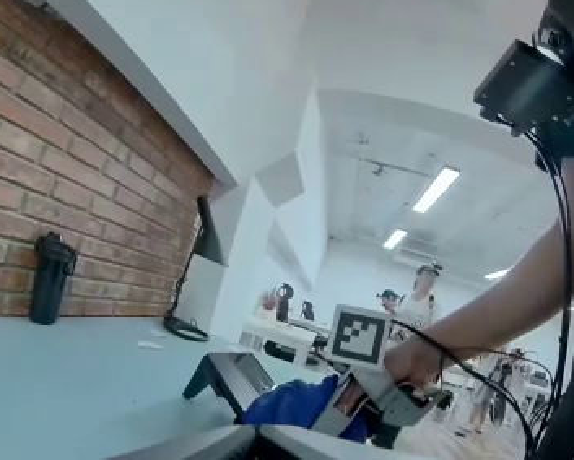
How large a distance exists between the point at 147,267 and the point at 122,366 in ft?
1.666

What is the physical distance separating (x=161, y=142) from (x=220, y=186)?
39.8 cm

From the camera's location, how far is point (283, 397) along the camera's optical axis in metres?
0.261

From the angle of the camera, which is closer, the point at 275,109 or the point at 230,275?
the point at 230,275

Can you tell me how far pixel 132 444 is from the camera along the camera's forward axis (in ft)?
0.561

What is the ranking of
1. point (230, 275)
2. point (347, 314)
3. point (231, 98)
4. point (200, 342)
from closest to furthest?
point (347, 314) → point (200, 342) → point (231, 98) → point (230, 275)

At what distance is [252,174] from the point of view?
119.0 cm

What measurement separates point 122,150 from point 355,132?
3.217 metres

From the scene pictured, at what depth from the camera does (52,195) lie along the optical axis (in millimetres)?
458

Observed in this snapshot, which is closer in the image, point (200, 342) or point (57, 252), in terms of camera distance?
point (57, 252)

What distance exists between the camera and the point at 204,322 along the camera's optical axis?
0.955 meters

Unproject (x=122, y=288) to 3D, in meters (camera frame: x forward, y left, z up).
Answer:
(0.696, 0.547, -0.170)

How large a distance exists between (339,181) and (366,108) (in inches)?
119.08

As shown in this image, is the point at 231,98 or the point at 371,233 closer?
the point at 231,98

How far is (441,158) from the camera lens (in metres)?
3.288

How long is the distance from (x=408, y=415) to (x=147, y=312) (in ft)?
3.027

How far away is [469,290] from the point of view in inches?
201.44

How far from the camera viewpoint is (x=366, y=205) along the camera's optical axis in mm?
5052

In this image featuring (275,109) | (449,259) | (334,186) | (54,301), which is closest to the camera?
(54,301)

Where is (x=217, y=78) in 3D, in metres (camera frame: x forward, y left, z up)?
(0.848, 0.230, 0.555)

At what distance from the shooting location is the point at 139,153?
718 millimetres

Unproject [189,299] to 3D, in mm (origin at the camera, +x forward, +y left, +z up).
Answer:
(990, 428, -294)

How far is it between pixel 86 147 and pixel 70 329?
473 millimetres
